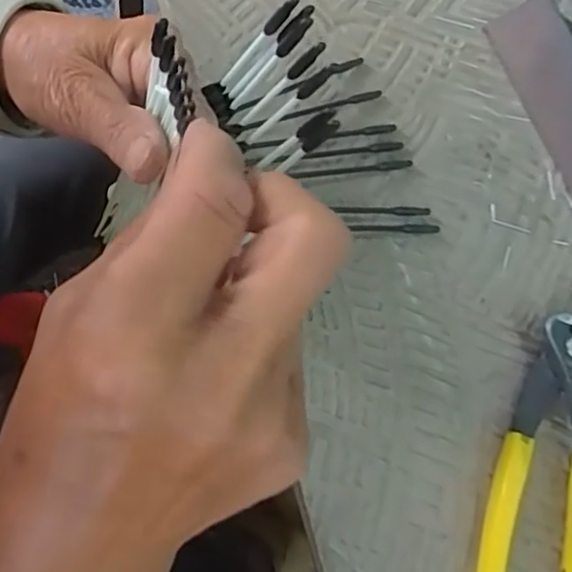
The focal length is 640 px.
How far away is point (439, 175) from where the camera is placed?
346 mm

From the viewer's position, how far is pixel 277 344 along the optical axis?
145 mm

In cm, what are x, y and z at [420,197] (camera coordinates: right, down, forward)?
(6.7, -4.7, 34.0)

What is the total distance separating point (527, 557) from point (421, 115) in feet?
0.708

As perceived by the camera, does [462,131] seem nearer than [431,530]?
No

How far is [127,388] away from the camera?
0.129 m

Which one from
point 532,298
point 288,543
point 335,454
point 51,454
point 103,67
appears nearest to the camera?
point 51,454

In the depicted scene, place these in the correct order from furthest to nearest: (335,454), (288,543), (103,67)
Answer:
(288,543) → (335,454) → (103,67)

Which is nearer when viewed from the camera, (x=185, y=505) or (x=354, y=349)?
(x=185, y=505)

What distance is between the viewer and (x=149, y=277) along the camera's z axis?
5.26 inches

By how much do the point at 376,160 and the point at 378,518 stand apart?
16.8cm

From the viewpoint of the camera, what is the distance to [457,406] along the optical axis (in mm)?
324

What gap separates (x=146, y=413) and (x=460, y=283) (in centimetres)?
23.8

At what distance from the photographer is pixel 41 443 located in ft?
0.469

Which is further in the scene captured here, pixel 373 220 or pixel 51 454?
pixel 373 220

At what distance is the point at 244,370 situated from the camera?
0.455 feet

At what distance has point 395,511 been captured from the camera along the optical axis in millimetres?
308

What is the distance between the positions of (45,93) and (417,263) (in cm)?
19.7

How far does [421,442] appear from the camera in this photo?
31.7 centimetres

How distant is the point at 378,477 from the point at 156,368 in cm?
20.4

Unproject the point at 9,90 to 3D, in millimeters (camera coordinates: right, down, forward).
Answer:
(-109, -77, 235)

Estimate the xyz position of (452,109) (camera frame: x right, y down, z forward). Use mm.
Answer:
(89, -98, 357)

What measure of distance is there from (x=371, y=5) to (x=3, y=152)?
1.007 feet
